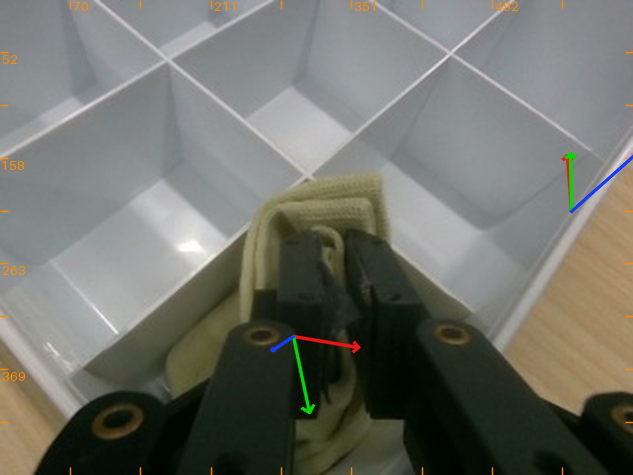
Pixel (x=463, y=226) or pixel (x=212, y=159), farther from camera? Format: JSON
{"answer": "pixel (x=463, y=226)"}

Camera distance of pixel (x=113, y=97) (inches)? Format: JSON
{"answer_in": 5.1}

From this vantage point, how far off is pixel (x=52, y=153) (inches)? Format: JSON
{"answer_in": 4.9}

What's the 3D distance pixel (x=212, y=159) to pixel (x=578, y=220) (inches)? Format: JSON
{"answer_in": 4.7}

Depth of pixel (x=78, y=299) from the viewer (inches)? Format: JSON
{"answer_in": 6.0}

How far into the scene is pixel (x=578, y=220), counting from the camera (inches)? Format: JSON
{"answer_in": 4.2}

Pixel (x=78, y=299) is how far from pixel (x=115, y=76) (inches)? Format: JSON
{"answer_in": 3.6}

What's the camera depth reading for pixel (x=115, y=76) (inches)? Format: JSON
{"answer_in": 6.7}

